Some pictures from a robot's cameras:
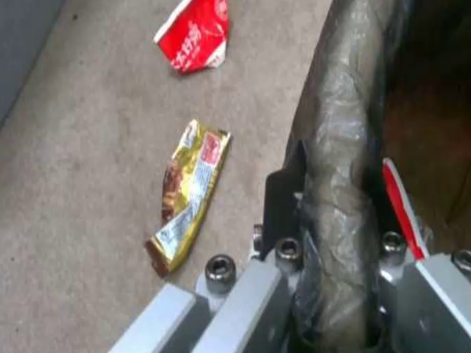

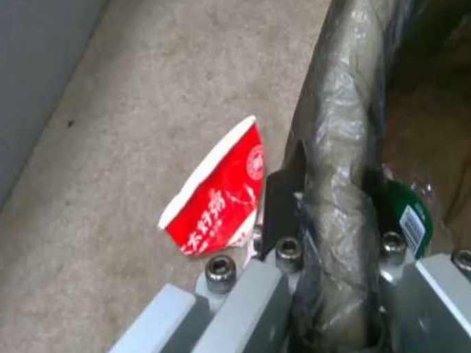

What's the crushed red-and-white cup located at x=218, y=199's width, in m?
Around 0.099 m
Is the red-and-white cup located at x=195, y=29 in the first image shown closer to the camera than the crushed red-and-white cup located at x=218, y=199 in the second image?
No
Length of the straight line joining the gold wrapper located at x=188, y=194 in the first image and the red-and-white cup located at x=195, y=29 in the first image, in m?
Around 0.254 m
